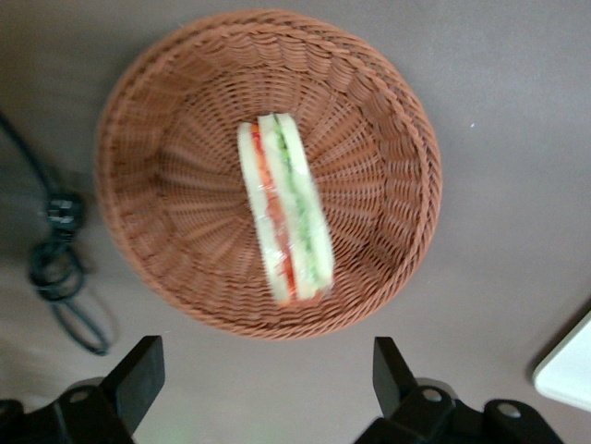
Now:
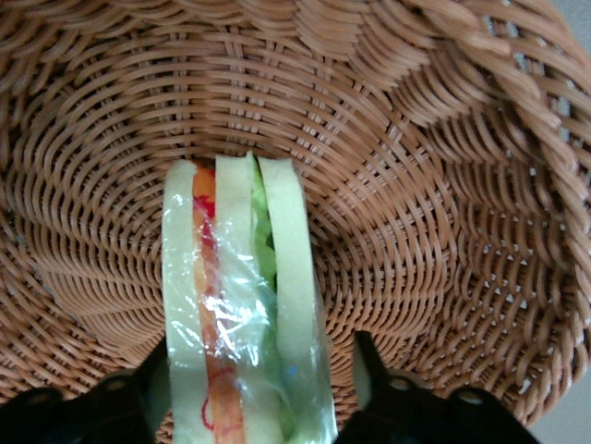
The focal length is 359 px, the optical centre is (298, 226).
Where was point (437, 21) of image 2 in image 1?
[324, 47]
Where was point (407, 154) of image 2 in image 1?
[341, 107]
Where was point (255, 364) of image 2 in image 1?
[285, 190]
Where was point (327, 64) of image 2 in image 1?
[298, 74]
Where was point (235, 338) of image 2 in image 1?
[276, 181]
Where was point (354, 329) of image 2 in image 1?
[341, 214]
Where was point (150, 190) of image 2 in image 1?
[227, 147]
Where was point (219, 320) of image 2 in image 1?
[268, 175]
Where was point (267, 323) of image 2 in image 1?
[288, 174]
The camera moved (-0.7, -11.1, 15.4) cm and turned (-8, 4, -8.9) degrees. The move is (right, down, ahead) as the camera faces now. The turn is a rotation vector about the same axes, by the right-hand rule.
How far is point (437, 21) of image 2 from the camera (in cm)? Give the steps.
Same point in image 1: (324, 47)
Lens distortion: small
With the camera's turn undone = (324, 47) rotated by (8, -4, 8.9) degrees = (334, -14)
Parallax in x = 334 - 437 = -103 px
Pixels from centre = 334 - 298 = 36 px
Depth = (focal length * move right - pixels from centre * move ahead) / parallax = (359 * (-0.7) - 36 * 15.4) / (-103) = (-251.3 - 554.4) / (-103) = -805.7 / (-103) = 7.8 cm
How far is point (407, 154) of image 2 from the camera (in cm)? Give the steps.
Same point in image 1: (341, 107)
Lens distortion: small
With the camera's turn undone = (341, 107) rotated by (8, -4, 8.9) degrees = (340, 56)
Parallax in y = 56 - 154 = -98 px
Pixels from centre = 56 - 226 = -170 px
Depth = (focal length * move down - pixels from centre * move ahead) / parallax = (359 * (-11.1) - (-170) * 15.4) / (-98) = (-3984.9 - (-2618)) / (-98) = -1366.9 / (-98) = 13.9 cm
